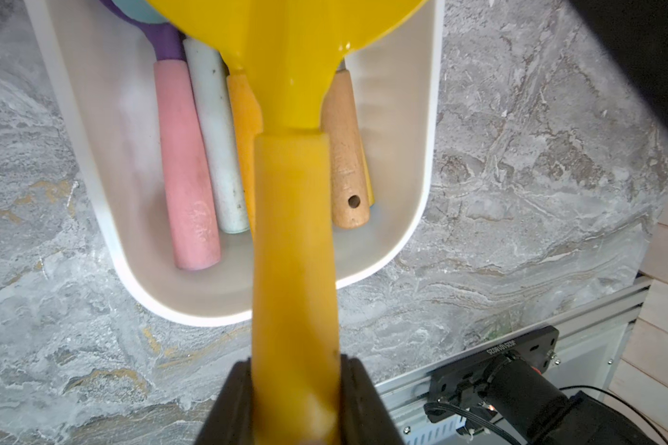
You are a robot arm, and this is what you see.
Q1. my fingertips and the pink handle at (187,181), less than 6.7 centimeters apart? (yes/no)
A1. no

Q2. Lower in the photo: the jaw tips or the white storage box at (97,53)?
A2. the jaw tips

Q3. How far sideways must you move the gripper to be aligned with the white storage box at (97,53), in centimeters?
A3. 9.4 centimeters to the left

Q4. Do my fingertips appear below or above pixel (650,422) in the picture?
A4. above

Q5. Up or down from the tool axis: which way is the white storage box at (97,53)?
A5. up

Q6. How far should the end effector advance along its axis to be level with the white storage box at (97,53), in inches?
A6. approx. 4.0 inches

